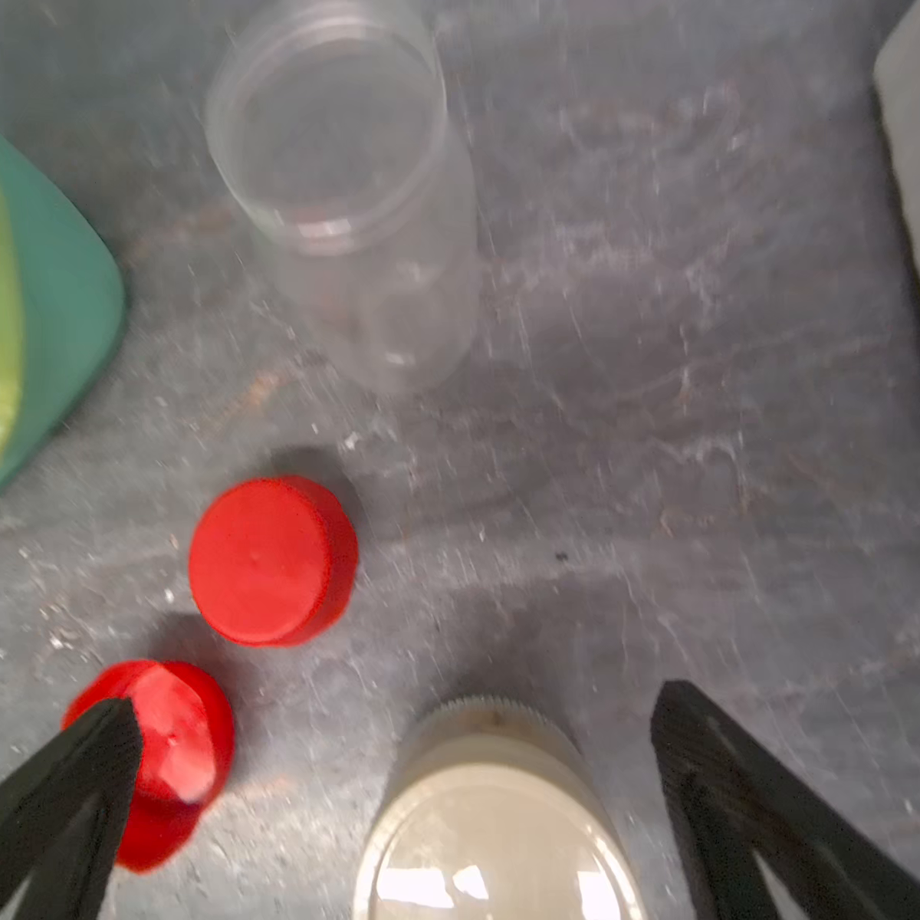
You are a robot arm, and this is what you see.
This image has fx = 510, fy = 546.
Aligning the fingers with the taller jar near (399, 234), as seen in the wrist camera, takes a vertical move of 3 in up.
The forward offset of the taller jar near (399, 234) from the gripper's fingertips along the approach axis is 3 in.
